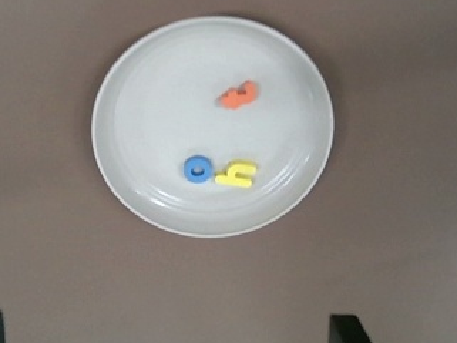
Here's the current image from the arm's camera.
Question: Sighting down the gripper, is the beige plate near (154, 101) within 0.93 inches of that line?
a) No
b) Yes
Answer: a

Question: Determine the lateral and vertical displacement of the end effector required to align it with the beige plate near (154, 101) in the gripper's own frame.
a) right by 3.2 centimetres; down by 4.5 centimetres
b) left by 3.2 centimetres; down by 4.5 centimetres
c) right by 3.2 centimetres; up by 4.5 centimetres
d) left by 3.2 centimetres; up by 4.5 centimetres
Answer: d

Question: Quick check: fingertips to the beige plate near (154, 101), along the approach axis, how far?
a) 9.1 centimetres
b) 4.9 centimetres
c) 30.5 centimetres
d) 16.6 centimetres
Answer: c

